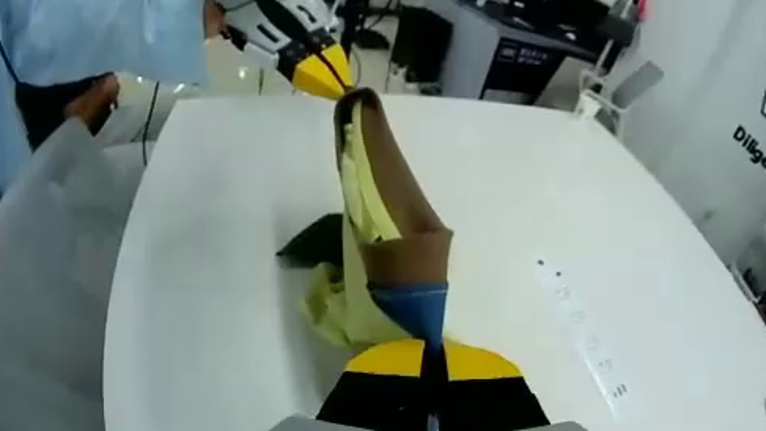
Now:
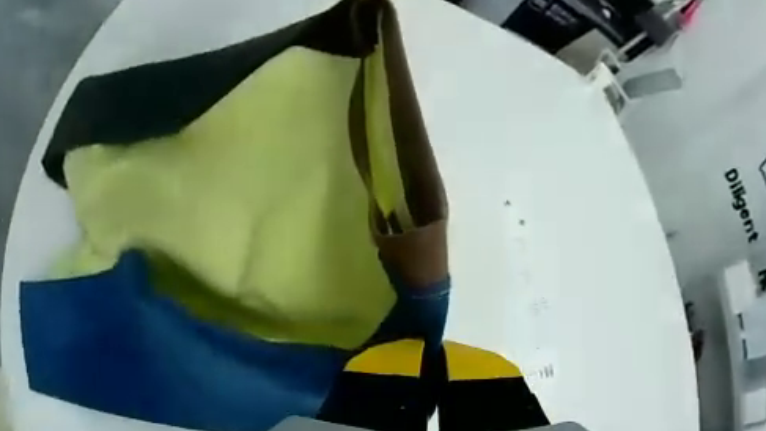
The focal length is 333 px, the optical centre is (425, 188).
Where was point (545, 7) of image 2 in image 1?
[514, 55]
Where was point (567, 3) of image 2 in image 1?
[532, 43]
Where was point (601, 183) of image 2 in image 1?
[619, 206]
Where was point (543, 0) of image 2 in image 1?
[511, 49]
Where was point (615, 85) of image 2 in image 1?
[605, 104]
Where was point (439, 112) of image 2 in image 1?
[456, 203]
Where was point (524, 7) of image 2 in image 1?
[496, 63]
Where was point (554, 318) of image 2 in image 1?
[612, 343]
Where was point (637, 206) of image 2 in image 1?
[659, 211]
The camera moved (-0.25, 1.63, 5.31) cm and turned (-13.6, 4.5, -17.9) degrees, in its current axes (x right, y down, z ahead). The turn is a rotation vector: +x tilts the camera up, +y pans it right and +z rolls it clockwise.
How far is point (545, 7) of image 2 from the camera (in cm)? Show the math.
Same point in image 1: (514, 55)
Lens distortion: too large to triangulate
Depth by eye ≈ 186.9 cm
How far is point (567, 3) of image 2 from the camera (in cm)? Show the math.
Same point in image 1: (532, 43)
Lens distortion: too large to triangulate
Depth by eye ≈ 182.7 cm
